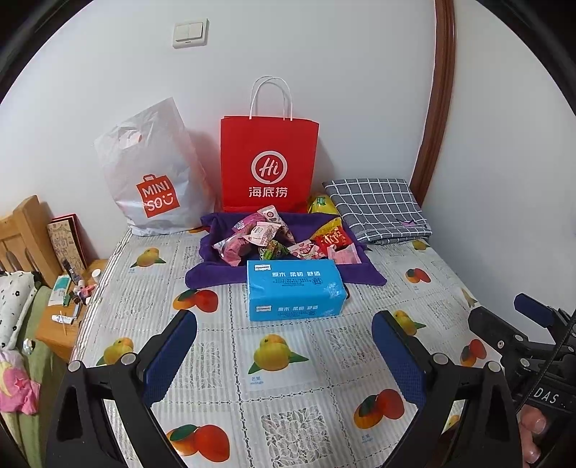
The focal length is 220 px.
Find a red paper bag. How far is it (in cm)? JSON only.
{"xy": [266, 155], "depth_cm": 47.7}
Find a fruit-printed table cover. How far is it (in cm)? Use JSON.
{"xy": [283, 394], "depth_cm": 24.8}
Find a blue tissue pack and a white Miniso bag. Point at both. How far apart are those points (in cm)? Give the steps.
Blue tissue pack: at (284, 289), depth ≈ 32.8 cm
White Miniso bag: at (154, 176), depth ≈ 40.5 cm
Offset across the image ≈ 36.0 cm
Depth offset = 40.5 - 32.8 = 7.7 cm
Total distance = √(offset across the image² + depth offset²) = √(36.0² + 7.7²) = 36.8 cm
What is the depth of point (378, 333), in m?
0.102
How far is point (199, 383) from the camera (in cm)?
24.4
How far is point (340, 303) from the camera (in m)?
0.347
